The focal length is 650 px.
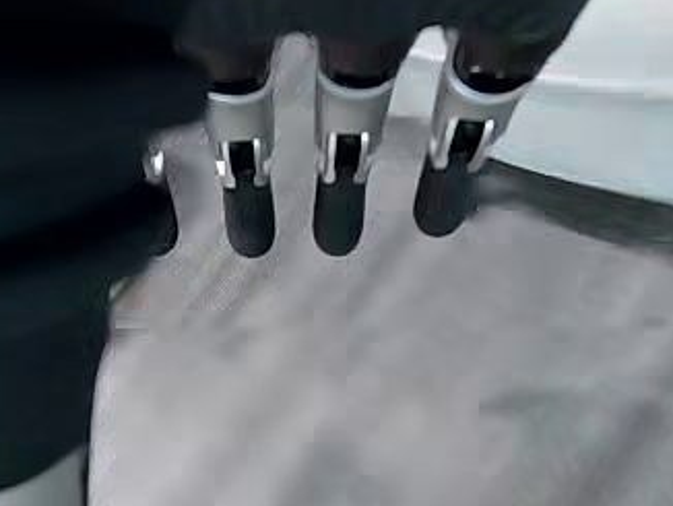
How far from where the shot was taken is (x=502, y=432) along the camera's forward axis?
700 mm

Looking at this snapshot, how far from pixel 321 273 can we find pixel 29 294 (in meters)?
0.904

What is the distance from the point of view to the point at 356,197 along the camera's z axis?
0.184 m

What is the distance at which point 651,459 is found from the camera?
63.1 cm

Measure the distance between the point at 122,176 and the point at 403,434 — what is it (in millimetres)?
733

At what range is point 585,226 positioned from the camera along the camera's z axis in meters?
0.803

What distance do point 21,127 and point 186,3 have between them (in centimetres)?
2.1

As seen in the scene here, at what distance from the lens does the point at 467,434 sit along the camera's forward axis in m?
0.715

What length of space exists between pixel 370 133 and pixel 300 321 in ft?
2.527

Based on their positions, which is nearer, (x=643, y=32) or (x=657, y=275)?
(x=643, y=32)

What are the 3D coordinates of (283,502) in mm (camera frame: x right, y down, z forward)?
(-58, 302, 759)

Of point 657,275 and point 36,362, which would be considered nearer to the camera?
point 36,362

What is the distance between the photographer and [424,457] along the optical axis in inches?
28.29

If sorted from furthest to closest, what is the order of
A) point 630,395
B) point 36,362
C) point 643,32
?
1. point 630,395
2. point 643,32
3. point 36,362

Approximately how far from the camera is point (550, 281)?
78.2cm

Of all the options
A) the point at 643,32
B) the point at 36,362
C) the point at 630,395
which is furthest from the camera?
the point at 630,395

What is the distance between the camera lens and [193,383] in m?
0.947

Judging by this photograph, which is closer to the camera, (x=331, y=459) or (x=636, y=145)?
(x=636, y=145)

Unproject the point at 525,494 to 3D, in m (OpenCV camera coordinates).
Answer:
(0.187, 0.239, 0.654)

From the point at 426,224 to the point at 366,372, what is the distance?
64.1cm

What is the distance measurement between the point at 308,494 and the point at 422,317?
0.258 m

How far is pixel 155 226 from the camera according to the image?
67 mm

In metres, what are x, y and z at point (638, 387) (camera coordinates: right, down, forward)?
(0.287, 0.133, 0.675)
